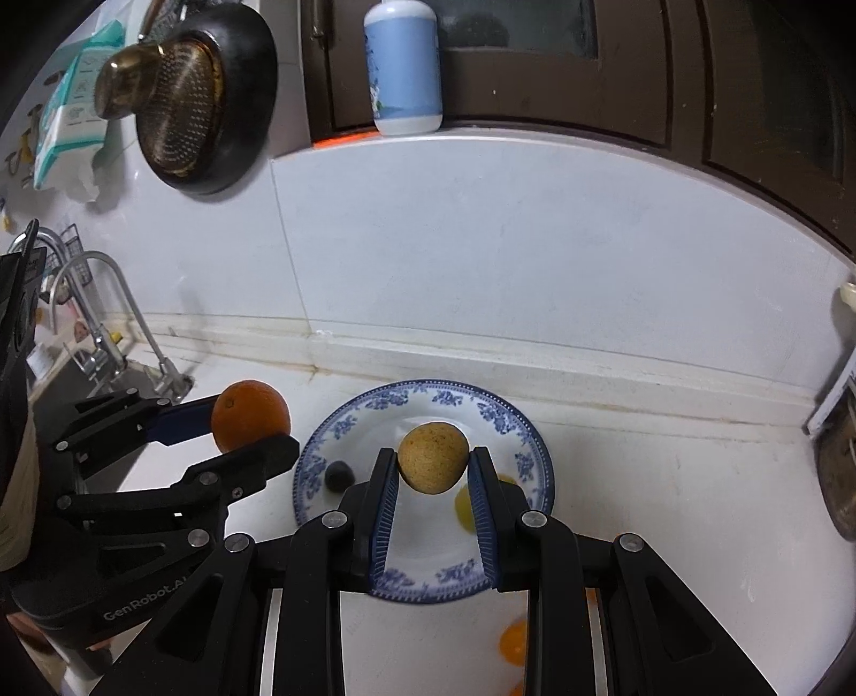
> Suppose the orange at 251,411 gets flicked horizontally so it crosses the whole picture before leaving. Does it go right or left? Answer in JSON.
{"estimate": "right"}
> Looking from the camera, where would a wedge on the orange at 251,411 stop it from drifting sideways into the speckled tan fruit at 435,450, right or left? Answer in JSON.
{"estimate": "right"}
